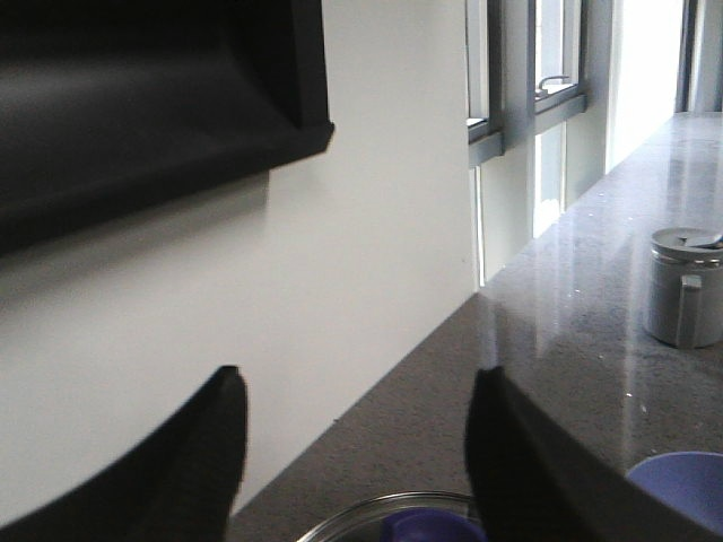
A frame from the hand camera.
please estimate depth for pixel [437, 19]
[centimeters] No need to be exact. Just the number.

64

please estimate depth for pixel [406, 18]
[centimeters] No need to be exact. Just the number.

59

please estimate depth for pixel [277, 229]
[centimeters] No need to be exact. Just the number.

48

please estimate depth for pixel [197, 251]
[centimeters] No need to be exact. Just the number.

42

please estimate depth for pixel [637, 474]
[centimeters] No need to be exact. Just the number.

45

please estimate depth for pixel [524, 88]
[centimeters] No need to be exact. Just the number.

153

